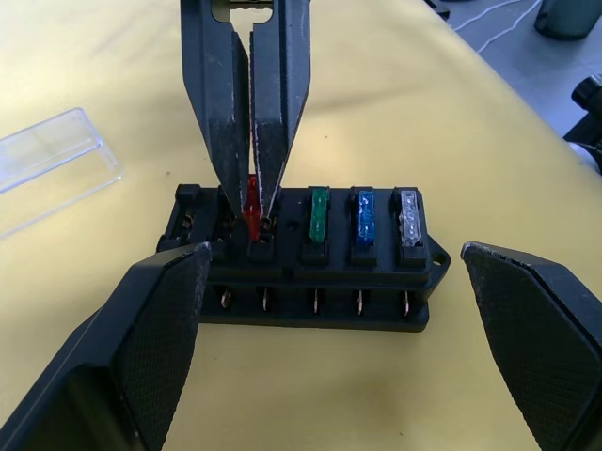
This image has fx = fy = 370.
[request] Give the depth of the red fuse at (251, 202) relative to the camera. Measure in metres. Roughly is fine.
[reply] Its depth is about 0.11 m.
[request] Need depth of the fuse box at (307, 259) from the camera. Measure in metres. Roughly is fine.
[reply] Its depth is about 0.11 m.
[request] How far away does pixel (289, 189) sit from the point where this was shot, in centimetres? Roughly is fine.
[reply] The depth is 13 cm.
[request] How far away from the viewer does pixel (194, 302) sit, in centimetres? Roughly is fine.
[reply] Around 9 cm.
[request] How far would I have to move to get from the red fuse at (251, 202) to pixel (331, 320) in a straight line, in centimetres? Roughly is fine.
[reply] ~5 cm
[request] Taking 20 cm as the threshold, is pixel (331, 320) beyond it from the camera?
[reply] No.
